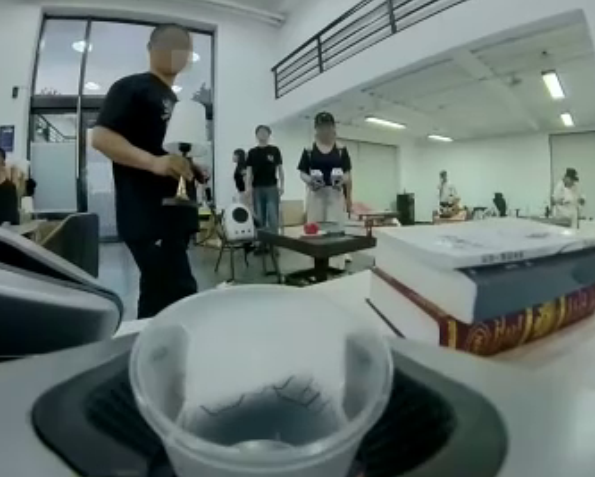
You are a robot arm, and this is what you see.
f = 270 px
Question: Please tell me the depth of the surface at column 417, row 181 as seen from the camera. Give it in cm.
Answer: Somewhere near 701.3 centimetres.

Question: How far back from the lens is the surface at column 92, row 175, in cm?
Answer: The depth is 388.3 centimetres.

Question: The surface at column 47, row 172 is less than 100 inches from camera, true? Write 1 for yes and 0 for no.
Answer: 0

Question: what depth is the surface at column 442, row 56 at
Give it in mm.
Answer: Approximately 2416 millimetres.

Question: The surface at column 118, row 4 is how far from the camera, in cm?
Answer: Its depth is about 313.7 centimetres.

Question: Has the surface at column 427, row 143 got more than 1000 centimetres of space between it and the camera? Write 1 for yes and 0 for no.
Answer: 0

